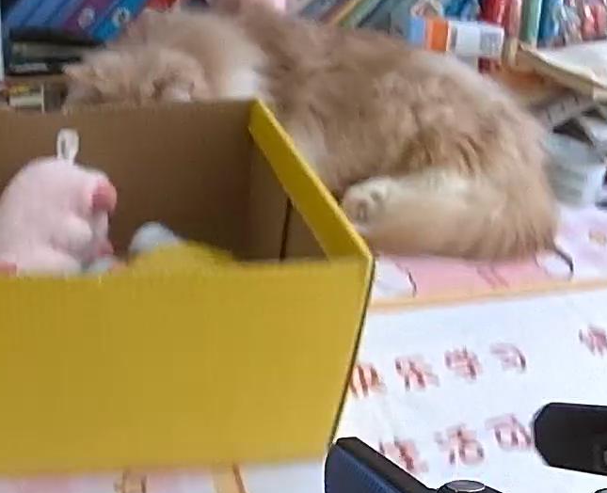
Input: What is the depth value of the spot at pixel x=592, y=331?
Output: I'd estimate 19.3 in.
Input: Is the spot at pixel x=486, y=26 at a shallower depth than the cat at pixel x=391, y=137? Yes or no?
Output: no
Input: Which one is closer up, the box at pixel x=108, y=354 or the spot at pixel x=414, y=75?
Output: That would be the box at pixel x=108, y=354.
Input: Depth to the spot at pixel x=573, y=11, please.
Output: Estimated at 34.4 in.
